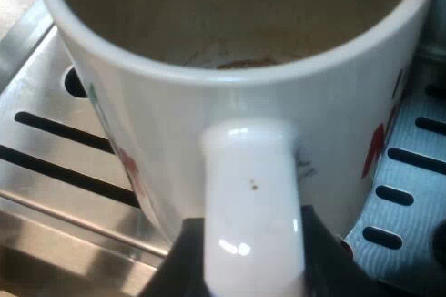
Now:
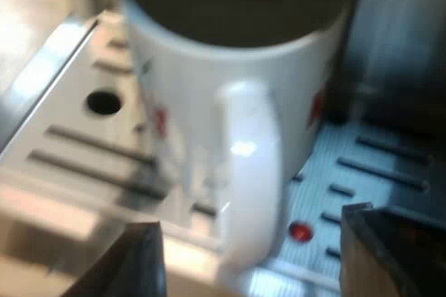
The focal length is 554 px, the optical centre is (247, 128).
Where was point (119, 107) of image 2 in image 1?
hidden
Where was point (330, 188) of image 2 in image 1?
[377, 192]
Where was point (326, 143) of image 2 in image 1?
hidden
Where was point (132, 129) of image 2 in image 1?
hidden
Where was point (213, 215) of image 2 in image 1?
hidden
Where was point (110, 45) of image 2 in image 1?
hidden
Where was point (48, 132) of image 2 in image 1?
[20, 120]
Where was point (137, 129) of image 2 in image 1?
hidden
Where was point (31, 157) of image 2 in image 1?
out of view
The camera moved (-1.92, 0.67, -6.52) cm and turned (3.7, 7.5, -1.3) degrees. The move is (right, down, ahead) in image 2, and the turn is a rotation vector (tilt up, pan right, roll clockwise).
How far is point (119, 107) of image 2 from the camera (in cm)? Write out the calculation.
Same point in image 1: hidden, so can't triangulate
Depth: about 27.3 cm
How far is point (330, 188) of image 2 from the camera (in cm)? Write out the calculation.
Same point in image 1: (377, 192)
Lens distortion: small
Without the rotation = (377, 192) rotated by (-3.7, -7.5, 1.3) degrees = (301, 229)
Parallax in y = 229 - 188 = 41 px
Pixels from centre = 229 - 128 = 101 px
Depth = (focal length * move down - pixels from centre * move ahead) / parallax = (554 * 0.67 - 101 * (-6.52)) / 41 = (371.18 - (-658.52)) / 41 = 1029.7 / 41 = 25.1 cm
